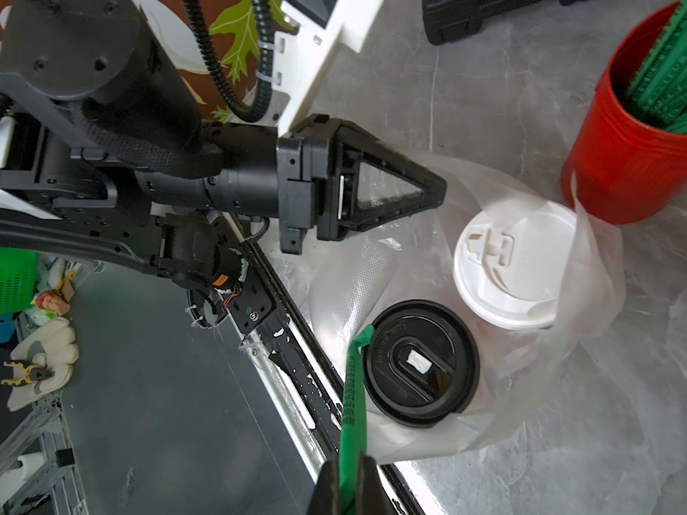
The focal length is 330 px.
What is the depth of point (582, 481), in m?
0.334
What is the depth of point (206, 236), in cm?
44.8
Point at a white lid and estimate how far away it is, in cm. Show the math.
Pixel: (512, 249)
Endpoints: (496, 324), (521, 213)
Size in the image = √((521 − 496)² + (324 − 213)²) = 114 px
Real size ≈ 7.5 cm
Depth = focal length × real size / size in the image = 330 × 7.5 / 114 = 21.7 cm
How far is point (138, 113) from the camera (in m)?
0.157
